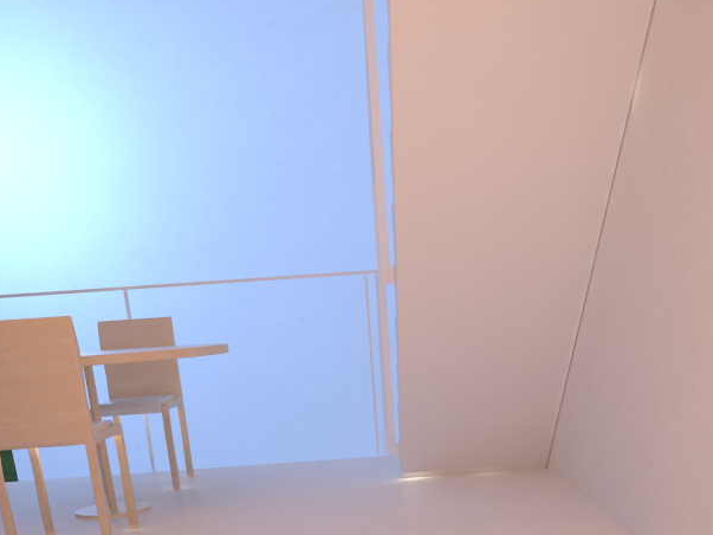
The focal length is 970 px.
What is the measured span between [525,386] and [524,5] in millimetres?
839

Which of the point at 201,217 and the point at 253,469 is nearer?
the point at 253,469

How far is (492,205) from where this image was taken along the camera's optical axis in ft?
6.10

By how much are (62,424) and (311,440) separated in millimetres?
7239

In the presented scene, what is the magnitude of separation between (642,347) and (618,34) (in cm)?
42

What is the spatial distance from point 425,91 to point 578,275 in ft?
1.60

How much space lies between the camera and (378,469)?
2.65 metres

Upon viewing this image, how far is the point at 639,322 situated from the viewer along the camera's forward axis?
64.6 inches

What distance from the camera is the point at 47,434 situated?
1820mm

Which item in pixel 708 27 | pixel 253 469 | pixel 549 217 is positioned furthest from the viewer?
pixel 253 469

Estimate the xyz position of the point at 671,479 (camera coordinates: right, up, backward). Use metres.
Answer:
(0.46, -0.28, -1.43)

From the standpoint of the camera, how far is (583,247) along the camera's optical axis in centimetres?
194

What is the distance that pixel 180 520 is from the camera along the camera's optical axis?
210 centimetres

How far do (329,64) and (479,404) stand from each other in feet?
23.1

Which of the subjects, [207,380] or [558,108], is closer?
[558,108]

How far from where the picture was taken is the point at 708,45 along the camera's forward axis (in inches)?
54.0

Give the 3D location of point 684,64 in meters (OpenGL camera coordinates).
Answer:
(0.42, 0.24, -1.47)

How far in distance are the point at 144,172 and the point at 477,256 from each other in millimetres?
7400

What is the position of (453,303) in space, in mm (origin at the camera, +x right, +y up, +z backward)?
(185, -62, -2026)

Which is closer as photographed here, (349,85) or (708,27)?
(708,27)

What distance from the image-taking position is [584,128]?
1.76 meters

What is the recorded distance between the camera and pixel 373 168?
8.15 feet

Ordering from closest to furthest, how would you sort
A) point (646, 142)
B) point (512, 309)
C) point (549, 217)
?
1. point (646, 142)
2. point (549, 217)
3. point (512, 309)
